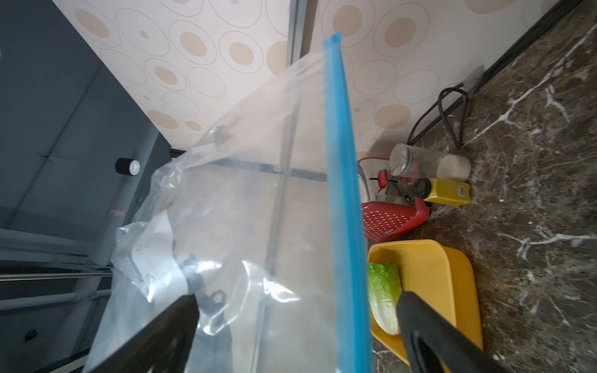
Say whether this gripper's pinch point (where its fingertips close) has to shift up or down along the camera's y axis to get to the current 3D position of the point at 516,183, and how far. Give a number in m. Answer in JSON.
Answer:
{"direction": "up", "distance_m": 0.054}

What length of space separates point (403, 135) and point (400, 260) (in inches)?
15.18

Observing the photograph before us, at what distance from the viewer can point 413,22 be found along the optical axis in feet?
1.34

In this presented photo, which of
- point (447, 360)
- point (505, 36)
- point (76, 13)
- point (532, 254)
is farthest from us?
point (76, 13)

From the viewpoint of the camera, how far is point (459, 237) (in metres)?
0.46

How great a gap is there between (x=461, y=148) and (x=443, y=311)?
13.81 inches

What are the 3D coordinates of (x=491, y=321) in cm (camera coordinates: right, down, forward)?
(34.7, 22.8, 37.3)

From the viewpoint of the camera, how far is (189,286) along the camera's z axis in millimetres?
261

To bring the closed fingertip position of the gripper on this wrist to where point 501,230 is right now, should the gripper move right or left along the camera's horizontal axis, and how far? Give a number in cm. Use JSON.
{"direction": "right", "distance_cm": 36.9}

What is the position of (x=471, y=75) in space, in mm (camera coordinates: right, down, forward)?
(404, -237, 484)

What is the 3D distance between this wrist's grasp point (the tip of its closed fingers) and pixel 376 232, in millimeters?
635

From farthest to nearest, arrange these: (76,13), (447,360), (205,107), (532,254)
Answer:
(205,107) > (76,13) > (532,254) > (447,360)

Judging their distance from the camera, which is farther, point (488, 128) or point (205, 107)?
point (205, 107)

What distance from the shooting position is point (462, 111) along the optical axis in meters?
0.49

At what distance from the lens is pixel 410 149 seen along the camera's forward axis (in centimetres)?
44.8

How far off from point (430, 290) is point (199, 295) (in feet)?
1.75

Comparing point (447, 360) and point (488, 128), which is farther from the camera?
point (488, 128)

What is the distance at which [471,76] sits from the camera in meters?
0.48

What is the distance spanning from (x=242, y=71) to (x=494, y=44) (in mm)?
561

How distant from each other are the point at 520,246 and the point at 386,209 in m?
0.25

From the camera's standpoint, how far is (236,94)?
0.62 meters

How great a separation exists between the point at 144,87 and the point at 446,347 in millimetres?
828

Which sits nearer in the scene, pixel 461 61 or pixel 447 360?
pixel 447 360

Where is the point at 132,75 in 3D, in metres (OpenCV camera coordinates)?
(-0.470, -0.292, 0.594)

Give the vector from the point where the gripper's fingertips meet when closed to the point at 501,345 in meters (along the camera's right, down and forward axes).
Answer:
(0.345, 0.203, 0.258)

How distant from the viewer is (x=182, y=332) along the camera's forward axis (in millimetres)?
84

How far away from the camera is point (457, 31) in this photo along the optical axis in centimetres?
41.3
